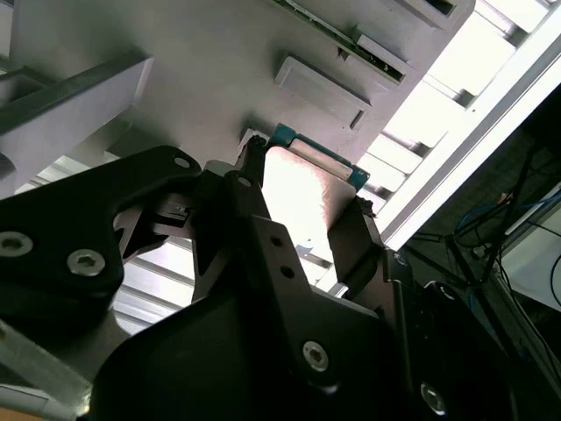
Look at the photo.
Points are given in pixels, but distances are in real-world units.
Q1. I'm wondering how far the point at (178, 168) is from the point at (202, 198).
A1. 1.1 centimetres.

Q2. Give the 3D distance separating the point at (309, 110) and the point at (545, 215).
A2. 117.4 centimetres.

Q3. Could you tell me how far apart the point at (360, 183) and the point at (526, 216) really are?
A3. 103.6 centimetres.

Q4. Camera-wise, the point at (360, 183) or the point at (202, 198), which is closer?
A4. The point at (202, 198).

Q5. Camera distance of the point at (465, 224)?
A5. 114.3 centimetres.

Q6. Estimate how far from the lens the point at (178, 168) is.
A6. 10.2 centimetres.

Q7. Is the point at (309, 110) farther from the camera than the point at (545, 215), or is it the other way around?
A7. The point at (545, 215).

